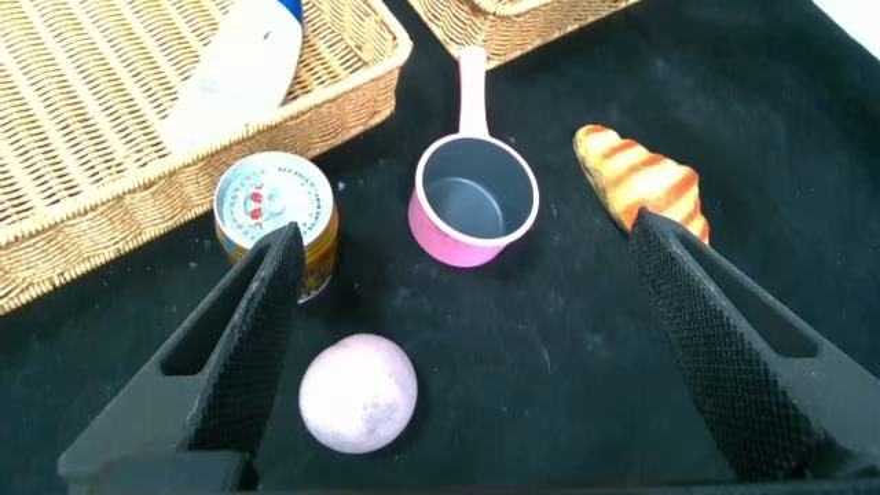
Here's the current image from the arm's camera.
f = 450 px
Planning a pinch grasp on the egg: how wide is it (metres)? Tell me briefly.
It's about 0.067 meters across.
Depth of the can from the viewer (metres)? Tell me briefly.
Roughly 0.237 meters.
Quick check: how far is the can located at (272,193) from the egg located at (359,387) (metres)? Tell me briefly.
approx 0.115 meters
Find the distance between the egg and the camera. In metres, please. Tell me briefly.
The egg sits about 0.244 meters away.
